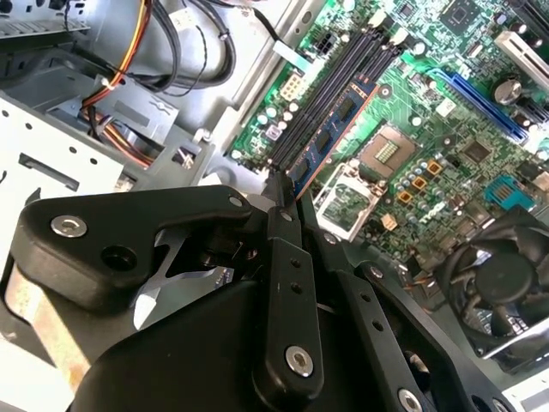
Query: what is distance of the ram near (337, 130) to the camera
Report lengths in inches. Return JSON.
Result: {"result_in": 5.5}
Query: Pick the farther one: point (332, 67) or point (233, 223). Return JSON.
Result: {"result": "point (332, 67)"}
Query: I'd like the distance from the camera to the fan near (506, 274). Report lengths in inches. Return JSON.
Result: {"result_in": 10.0}
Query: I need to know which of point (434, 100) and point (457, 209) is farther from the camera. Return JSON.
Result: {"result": "point (457, 209)"}
